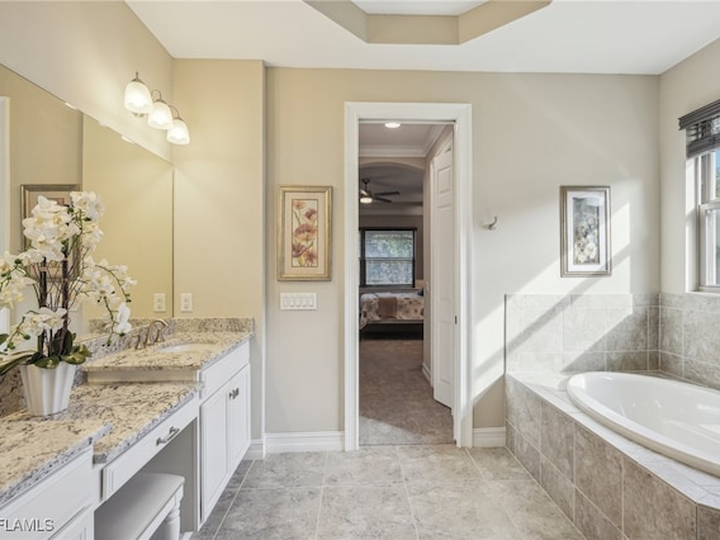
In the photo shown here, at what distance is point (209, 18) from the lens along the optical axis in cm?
211

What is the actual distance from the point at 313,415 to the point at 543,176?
2447mm

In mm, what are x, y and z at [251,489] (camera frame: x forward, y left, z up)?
(2159, 648, -1325)

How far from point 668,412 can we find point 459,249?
5.56 ft

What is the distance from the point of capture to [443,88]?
102 inches

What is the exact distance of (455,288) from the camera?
2646 mm

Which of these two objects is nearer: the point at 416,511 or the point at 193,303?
the point at 416,511

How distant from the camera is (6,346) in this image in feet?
4.20

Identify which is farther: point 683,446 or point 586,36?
point 586,36

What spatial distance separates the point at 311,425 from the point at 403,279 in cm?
666

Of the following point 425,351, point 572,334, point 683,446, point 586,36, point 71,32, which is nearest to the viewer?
point 683,446

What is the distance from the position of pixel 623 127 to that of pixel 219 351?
3.23m

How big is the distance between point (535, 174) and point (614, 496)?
2036mm

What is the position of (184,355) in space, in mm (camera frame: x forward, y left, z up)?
(1874, 908, -444)

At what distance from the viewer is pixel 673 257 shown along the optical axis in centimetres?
251

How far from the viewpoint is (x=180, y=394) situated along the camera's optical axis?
153 centimetres

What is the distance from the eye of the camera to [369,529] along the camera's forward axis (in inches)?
71.0

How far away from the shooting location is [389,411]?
3223mm

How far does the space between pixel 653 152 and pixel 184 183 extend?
3473 millimetres

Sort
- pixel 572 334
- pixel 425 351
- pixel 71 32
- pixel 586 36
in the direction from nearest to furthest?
pixel 71 32, pixel 586 36, pixel 572 334, pixel 425 351

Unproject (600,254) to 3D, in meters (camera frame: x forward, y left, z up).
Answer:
(2.61, -1.82, 0.12)

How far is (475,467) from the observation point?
2.33 metres
